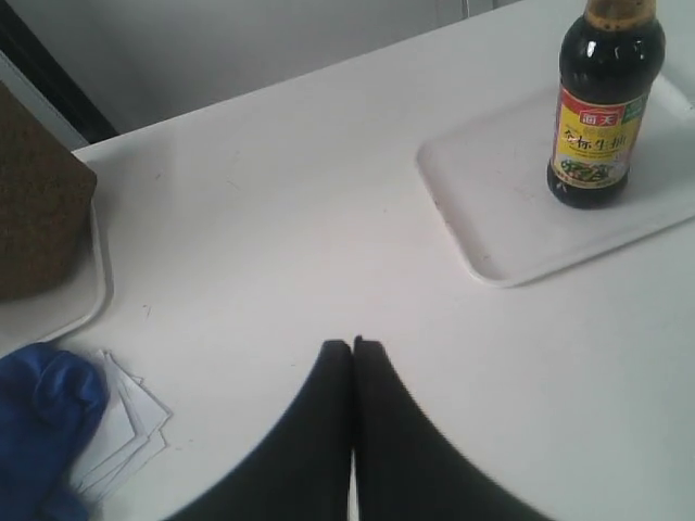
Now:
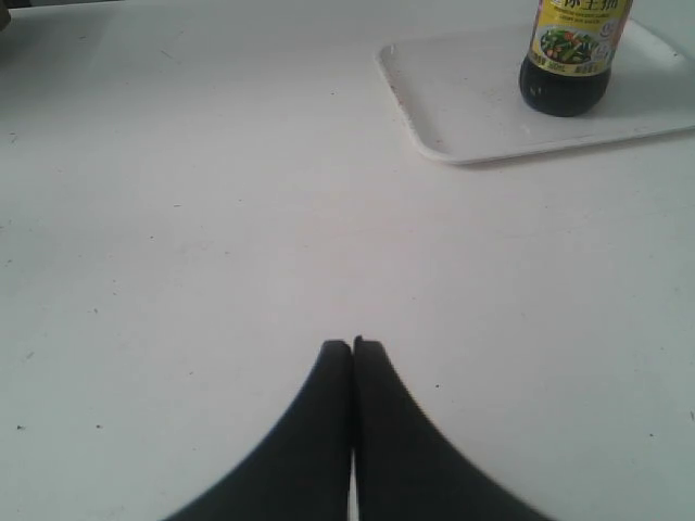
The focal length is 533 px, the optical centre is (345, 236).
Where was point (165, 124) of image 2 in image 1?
[258, 274]
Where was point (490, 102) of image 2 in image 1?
[524, 201]
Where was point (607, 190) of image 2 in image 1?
[639, 295]
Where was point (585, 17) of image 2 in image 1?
[598, 154]
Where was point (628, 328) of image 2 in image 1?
[664, 448]
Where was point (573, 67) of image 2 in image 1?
[594, 183]
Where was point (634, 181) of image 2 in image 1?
[662, 281]
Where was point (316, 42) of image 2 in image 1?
[357, 144]
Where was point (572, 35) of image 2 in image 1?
[589, 165]
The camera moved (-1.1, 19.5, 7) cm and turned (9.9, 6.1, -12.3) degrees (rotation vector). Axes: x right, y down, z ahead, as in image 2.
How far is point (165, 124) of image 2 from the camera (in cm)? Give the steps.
In image 1: (258, 274)
Lens distortion: small
Without the rotation = (258, 274) rotated by (-9.9, -6.1, 12.3) degrees = (179, 343)
Shift in y = 343 − 124 = 219 px
Pixels from centre = 343 − 236 = 107 px
Depth = (focal length × move down − pixels from centre × move ahead) ÷ shift = (533 × 19.5 − 107 × 7) ÷ 219 = (10393.5 − 749) ÷ 219 = 9644.5 ÷ 219 = 44.0 cm
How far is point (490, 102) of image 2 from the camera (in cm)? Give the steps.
In image 1: (524, 201)
Lens distortion: small
Without the rotation = (524, 201) rotated by (-9.9, -6.1, 12.3) degrees = (458, 325)
Shift in y = 325 − 102 = 223 px
Pixels from centre = 325 − 236 = 89 px
Depth = (focal length × move down − pixels from centre × move ahead) ÷ shift = (533 × 19.5 − 89 × 7) ÷ 223 = (10393.5 − 623) ÷ 223 = 9770.5 ÷ 223 = 43.8 cm
